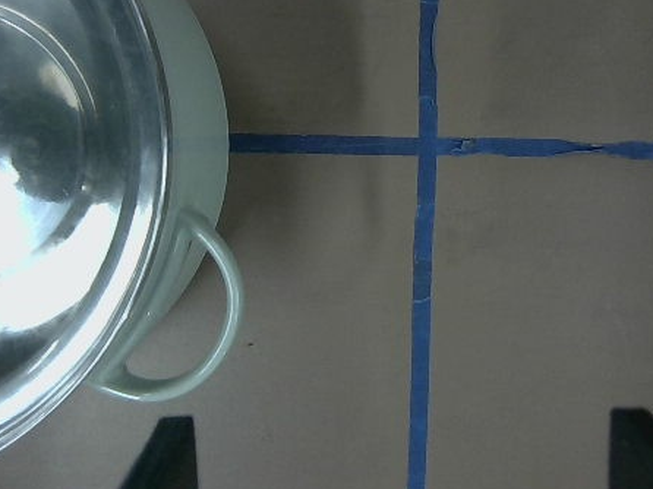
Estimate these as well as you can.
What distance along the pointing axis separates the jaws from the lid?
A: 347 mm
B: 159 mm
B
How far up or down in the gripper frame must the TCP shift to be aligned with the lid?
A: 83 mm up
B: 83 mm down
A
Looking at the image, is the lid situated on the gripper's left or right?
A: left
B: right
A
